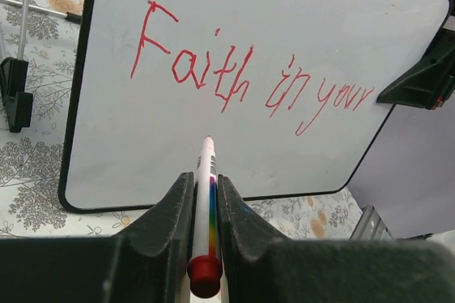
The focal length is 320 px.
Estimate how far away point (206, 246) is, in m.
0.095
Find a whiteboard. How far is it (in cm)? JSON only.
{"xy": [265, 50], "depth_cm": 29.2}
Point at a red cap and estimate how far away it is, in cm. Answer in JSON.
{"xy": [205, 269], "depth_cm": 8.7}
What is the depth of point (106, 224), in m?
0.305
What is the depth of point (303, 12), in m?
0.287
